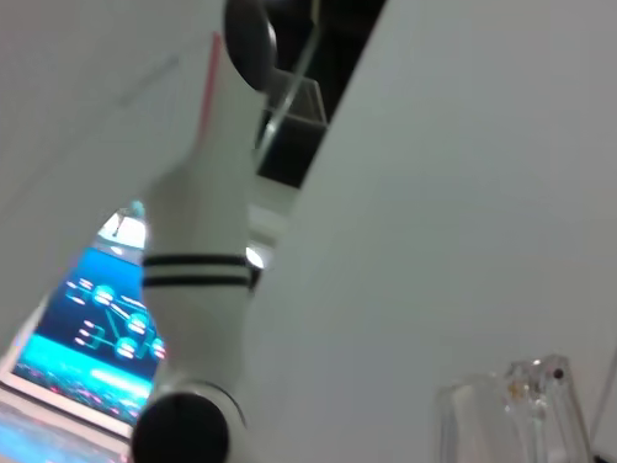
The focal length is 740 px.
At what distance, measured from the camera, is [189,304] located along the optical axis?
476 mm

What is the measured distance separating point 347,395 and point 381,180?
0.259 meters

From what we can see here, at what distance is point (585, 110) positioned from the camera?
0.884 m

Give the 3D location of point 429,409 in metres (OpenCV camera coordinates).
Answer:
(0.128, 0.189, 0.786)

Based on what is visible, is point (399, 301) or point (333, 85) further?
point (333, 85)

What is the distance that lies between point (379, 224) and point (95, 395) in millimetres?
4570

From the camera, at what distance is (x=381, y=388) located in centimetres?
80.0

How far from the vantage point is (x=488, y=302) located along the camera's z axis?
82.0 cm

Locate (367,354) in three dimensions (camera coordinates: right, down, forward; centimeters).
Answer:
(6.5, 13.5, 81.6)

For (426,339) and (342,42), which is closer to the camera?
(426,339)

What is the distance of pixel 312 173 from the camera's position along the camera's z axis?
90.9 cm

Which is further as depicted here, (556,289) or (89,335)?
(89,335)

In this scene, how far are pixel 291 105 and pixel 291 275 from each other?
3.554 m

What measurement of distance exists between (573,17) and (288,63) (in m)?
3.555

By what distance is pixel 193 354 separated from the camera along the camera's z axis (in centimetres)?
47.7

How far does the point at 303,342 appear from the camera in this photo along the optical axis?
0.831 metres

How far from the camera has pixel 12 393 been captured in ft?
16.853
